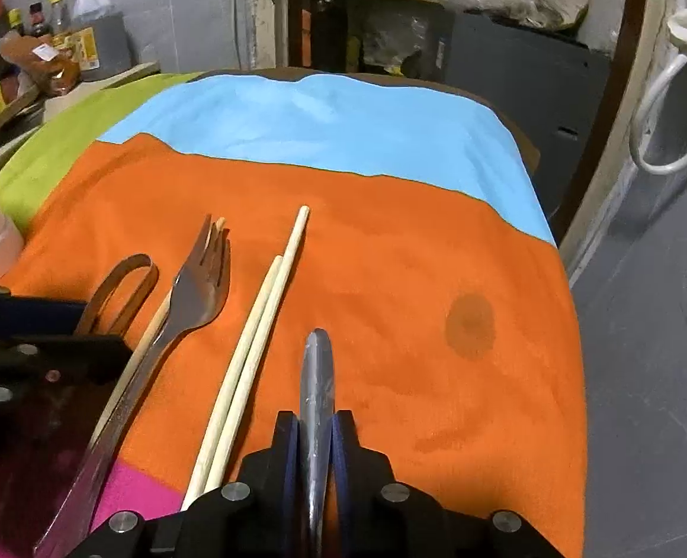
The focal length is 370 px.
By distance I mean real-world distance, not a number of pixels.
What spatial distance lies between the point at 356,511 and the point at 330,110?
0.28 meters

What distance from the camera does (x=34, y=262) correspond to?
6.21 inches

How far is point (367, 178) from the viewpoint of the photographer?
0.21 metres

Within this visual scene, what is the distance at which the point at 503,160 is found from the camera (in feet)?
0.81

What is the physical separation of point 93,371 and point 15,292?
9.6 centimetres

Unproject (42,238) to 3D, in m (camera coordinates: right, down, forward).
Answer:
(-0.192, -0.034, 0.175)

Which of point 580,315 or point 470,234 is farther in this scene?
point 580,315

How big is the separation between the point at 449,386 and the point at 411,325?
0.098ft

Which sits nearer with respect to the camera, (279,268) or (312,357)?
(312,357)

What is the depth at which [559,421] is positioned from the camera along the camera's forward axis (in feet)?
0.38

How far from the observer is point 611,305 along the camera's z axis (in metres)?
0.69

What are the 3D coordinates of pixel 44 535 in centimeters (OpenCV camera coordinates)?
(-9.9, 8.2, 6.6)

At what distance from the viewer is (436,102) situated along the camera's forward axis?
301 mm

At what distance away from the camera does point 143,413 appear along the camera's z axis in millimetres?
107

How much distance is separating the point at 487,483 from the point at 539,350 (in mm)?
65

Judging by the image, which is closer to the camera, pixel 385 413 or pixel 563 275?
pixel 385 413

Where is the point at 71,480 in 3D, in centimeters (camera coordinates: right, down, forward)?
(-9.3, 6.6, 8.4)

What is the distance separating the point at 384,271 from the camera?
162 millimetres

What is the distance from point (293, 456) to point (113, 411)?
0.07 meters

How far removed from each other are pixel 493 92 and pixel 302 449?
1034mm

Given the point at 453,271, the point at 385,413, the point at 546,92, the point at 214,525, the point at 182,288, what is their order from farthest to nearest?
the point at 546,92
the point at 453,271
the point at 182,288
the point at 385,413
the point at 214,525

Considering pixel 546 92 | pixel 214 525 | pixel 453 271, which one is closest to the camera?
pixel 214 525

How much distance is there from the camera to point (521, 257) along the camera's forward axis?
0.580ft
